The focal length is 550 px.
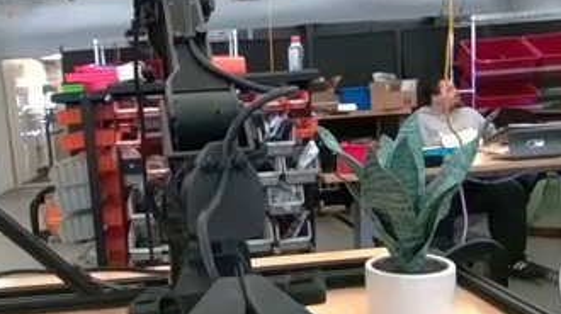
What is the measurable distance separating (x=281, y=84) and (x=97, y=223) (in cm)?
107.8

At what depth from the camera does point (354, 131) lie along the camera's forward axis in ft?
12.70

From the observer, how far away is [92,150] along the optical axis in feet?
8.19

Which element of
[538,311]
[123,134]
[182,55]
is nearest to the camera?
[182,55]

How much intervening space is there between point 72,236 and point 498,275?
90.60 inches

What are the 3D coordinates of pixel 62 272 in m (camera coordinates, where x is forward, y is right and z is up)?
(0.711, -0.298, -0.157)

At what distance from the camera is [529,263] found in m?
3.27

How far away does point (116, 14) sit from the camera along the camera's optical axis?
4843mm

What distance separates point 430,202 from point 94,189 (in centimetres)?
218.0

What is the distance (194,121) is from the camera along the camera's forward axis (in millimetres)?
482

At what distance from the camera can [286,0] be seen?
4915 mm

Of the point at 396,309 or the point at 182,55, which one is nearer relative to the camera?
the point at 182,55

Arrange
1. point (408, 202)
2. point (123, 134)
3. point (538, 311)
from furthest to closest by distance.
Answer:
1. point (123, 134)
2. point (538, 311)
3. point (408, 202)

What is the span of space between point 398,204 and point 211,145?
0.830 feet

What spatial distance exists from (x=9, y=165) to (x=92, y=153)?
262.9cm

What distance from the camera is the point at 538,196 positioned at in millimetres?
3946

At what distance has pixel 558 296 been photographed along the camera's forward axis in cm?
289.8

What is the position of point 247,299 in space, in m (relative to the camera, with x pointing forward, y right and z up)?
(0.092, -0.006, -0.024)

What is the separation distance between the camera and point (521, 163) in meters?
2.46

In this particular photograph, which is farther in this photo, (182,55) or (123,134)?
(123,134)

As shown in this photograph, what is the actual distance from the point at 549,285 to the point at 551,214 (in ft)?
3.21

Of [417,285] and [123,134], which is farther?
[123,134]

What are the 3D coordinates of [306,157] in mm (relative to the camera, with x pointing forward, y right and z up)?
(2332, 97, -3)
